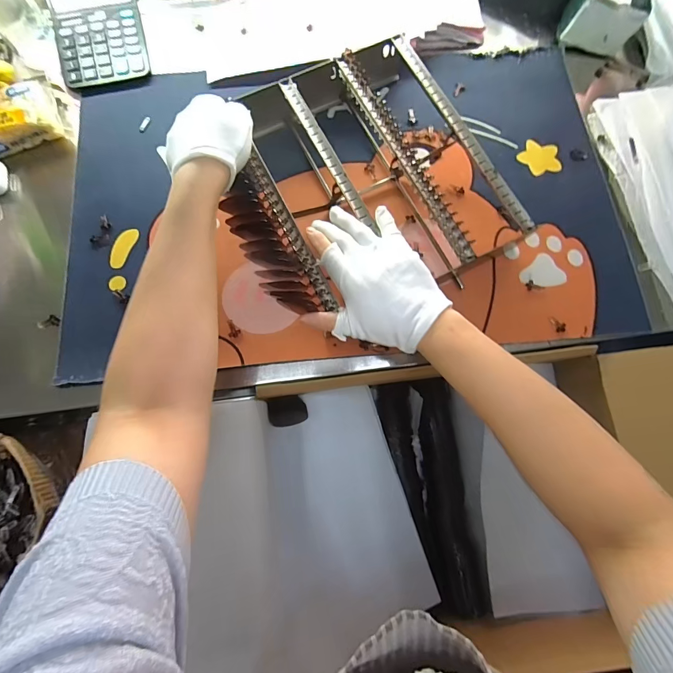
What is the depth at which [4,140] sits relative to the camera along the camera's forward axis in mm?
444

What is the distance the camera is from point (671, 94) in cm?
48.7

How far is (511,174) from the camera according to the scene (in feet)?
1.547

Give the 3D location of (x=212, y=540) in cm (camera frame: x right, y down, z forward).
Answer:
(-12.1, 19.8, 34.0)

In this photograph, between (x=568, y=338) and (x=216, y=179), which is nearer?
(x=216, y=179)

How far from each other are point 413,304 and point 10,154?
0.564 m

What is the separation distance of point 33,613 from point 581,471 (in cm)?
32.6

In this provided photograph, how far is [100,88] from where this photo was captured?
1.576 feet

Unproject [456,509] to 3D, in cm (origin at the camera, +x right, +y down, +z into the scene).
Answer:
(16.6, 24.0, 48.9)

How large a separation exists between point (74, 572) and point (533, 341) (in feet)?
1.489

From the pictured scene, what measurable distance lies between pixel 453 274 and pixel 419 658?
14.88 inches

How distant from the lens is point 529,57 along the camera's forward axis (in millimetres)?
511

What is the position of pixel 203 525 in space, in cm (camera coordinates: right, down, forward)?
(-12.9, 18.3, 33.9)

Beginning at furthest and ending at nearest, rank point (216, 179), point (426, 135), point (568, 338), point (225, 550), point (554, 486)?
point (426, 135), point (568, 338), point (225, 550), point (216, 179), point (554, 486)

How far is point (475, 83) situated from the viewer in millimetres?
498

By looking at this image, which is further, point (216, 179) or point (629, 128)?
point (629, 128)

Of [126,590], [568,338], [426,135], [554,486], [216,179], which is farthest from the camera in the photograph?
[426,135]

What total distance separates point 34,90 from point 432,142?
52.7 centimetres

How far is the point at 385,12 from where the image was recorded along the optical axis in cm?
48.9

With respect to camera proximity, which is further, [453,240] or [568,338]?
[568,338]

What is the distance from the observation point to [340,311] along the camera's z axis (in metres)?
0.339

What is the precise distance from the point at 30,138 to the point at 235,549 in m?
0.577

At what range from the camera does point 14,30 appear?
17.89 inches
